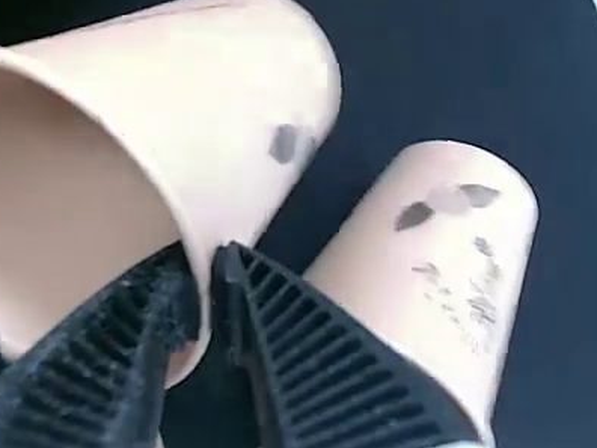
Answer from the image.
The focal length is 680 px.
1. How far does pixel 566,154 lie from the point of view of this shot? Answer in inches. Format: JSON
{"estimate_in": 12.9}
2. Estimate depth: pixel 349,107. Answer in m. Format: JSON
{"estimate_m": 0.244}
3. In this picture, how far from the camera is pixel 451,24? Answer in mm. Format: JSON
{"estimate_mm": 277}
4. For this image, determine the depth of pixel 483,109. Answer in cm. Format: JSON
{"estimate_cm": 29.0}
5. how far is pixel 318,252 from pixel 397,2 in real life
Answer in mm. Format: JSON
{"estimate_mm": 100}
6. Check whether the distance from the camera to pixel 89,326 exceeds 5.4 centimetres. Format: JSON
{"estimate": true}
